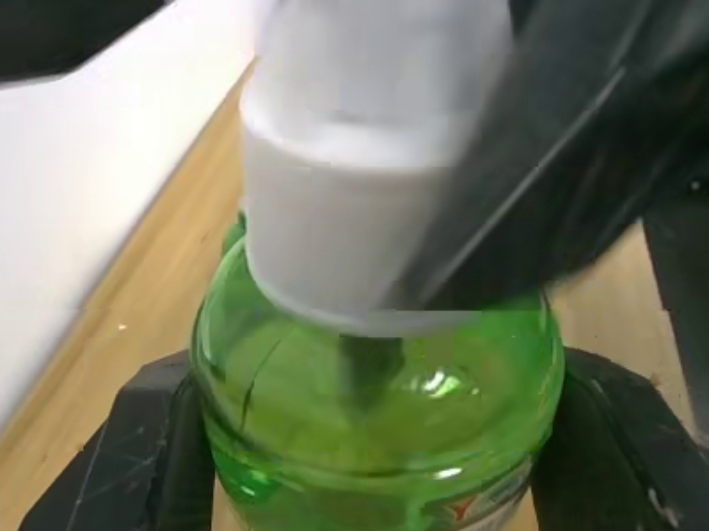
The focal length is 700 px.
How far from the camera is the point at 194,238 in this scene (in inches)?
16.68

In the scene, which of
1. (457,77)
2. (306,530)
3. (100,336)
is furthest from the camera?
(100,336)

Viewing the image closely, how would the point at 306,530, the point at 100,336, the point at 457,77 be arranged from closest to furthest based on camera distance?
the point at 457,77, the point at 306,530, the point at 100,336

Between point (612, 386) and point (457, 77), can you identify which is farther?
point (612, 386)

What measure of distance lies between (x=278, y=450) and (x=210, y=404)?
10mm

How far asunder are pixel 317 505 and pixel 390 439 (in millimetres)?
11

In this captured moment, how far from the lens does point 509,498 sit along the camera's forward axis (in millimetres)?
77

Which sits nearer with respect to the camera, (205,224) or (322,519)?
(322,519)

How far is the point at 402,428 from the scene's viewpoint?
0.225ft

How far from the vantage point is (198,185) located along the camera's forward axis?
467 mm

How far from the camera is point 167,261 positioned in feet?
1.337

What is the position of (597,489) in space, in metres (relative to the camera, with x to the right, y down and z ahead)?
(0.024, 0.022, 0.070)

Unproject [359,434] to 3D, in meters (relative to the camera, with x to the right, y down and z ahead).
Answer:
(0.000, 0.017, 0.068)

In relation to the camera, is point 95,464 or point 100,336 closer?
point 95,464

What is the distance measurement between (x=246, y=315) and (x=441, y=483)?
2.6 cm

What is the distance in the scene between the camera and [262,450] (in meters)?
0.070

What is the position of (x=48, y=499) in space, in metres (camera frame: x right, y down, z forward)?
(-0.028, 0.021, 0.061)

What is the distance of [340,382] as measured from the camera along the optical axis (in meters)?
0.068

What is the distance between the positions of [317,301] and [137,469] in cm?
2.4

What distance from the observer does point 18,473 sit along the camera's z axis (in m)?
0.292

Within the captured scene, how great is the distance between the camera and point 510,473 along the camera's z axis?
0.240ft
